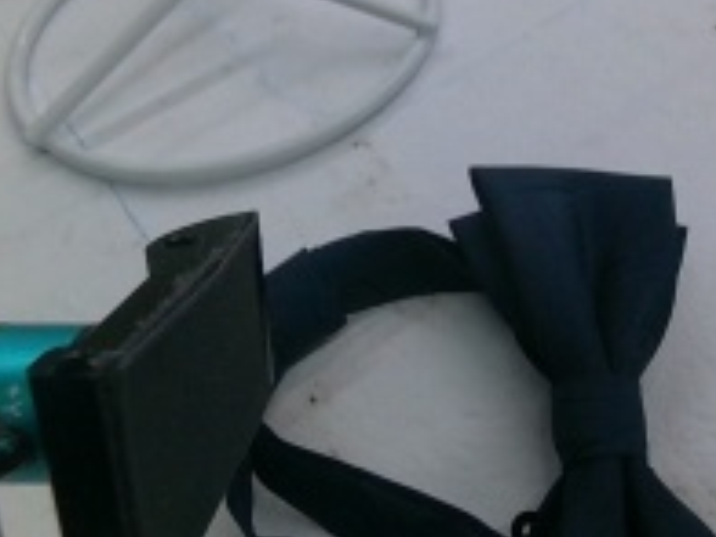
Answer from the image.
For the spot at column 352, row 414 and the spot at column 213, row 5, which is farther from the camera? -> spot at column 213, row 5
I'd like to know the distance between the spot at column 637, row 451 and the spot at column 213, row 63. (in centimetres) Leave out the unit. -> 17.8
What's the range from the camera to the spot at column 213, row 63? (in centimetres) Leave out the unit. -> 25.4
